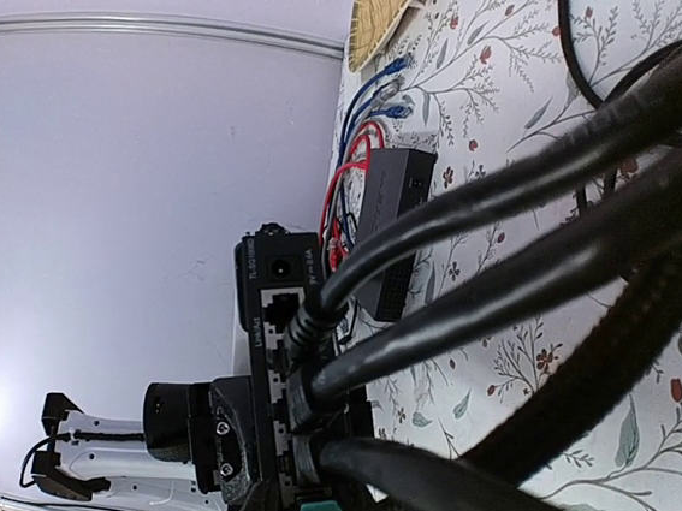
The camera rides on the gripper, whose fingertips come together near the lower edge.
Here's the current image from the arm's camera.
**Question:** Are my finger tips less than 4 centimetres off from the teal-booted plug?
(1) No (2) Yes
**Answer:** (2) Yes

